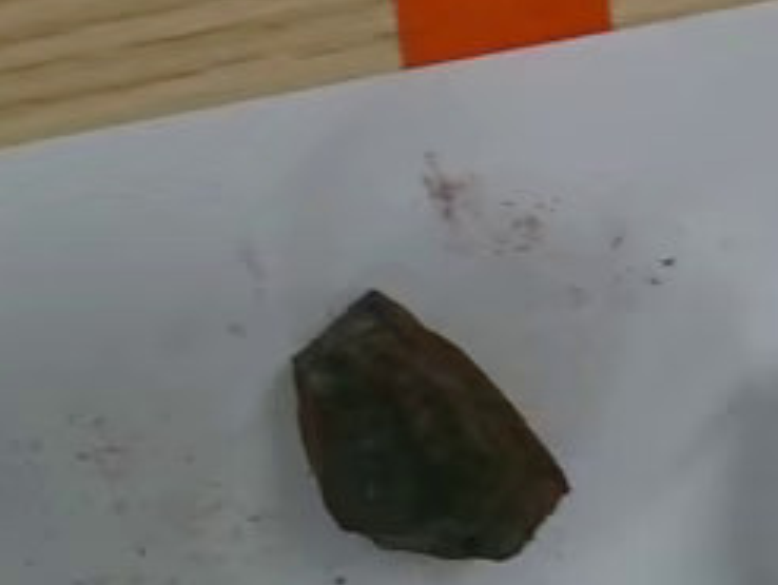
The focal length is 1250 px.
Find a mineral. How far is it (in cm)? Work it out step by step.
Location: (419, 434)
Opposite edges: (306, 344), (514, 552)
Apparent size = sqrt((514 - 306)**2 + (552 - 344)**2) = 294 px
Actual size ~ 2.7 cm
Distance = focal length * actual size / apparent size = 1250 * 2.7 / 294 = 11.5 cm
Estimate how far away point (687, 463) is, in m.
0.13
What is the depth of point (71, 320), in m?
0.12
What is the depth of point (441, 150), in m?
0.12
